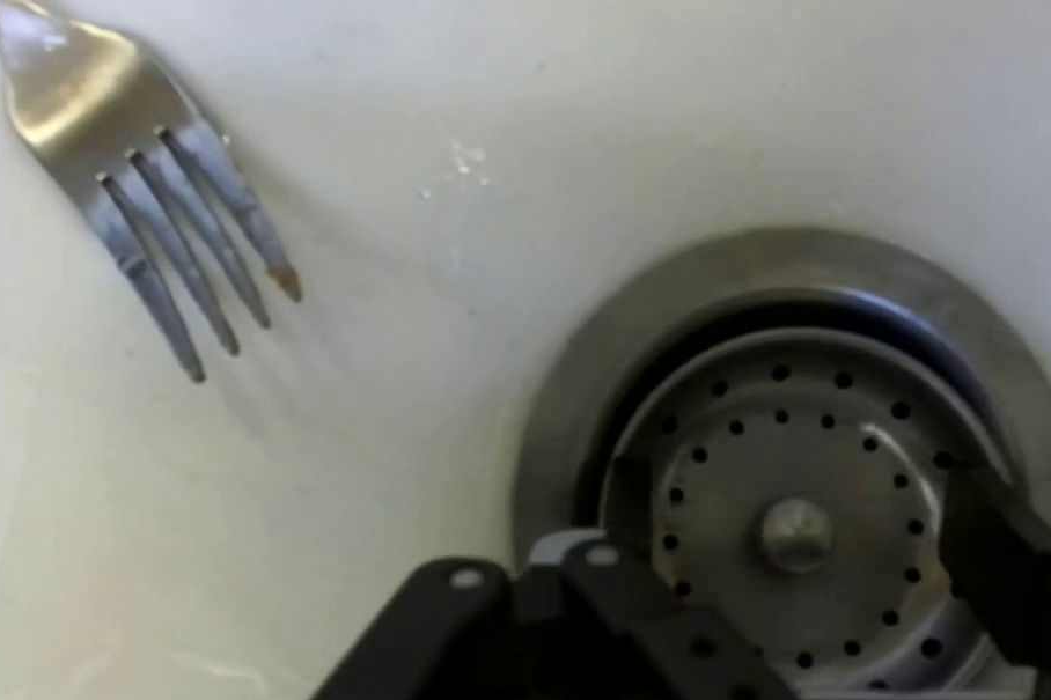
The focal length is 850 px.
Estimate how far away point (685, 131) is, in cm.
16.0
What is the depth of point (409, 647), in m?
0.101
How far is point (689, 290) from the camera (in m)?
0.160
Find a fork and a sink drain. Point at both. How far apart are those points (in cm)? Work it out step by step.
Fork: at (122, 140), depth ~ 14.8 cm
Sink drain: at (796, 371), depth ~ 16.6 cm
Difference in the image plane ~ 12.7 cm
Depth difference = 16.6 - 14.8 = 1.8 cm
Distance = sqrt(difference in the image plane**2 + depth difference**2) = sqrt(12.7**2 + 1.8**2) = 12.8 cm
